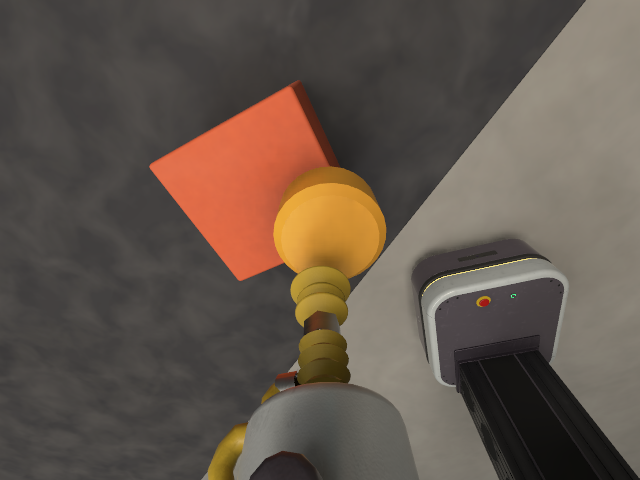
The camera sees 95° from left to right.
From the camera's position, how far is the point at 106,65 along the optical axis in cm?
19.1

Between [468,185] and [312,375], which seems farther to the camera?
[468,185]

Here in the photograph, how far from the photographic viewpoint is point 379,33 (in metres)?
0.184

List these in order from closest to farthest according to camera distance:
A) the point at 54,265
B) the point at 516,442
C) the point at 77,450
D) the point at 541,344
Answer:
1. the point at 54,265
2. the point at 77,450
3. the point at 516,442
4. the point at 541,344

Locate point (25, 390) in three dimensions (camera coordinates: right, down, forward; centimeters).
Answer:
(-35.8, 18.3, 35.9)

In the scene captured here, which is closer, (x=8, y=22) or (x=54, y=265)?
(x=8, y=22)

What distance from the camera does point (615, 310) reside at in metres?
1.392

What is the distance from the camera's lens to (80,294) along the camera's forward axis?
11.22 inches

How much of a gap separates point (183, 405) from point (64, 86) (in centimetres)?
36.2

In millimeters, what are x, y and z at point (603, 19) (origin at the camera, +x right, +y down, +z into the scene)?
(798, -621, 832)

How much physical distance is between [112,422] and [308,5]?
0.519 metres

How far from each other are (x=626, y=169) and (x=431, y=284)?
2.618 ft

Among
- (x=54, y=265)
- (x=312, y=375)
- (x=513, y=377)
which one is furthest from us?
(x=513, y=377)

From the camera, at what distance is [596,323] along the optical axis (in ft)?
4.703

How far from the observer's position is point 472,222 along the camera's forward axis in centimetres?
115.0

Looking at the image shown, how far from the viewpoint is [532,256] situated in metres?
1.037

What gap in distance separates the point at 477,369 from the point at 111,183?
1288mm

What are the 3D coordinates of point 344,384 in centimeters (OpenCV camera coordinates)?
(0.6, 3.3, 6.7)

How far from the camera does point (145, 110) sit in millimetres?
204

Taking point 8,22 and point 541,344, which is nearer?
point 8,22

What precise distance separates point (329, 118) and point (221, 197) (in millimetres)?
102

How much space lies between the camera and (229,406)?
380mm

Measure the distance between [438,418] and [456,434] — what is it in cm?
24.5
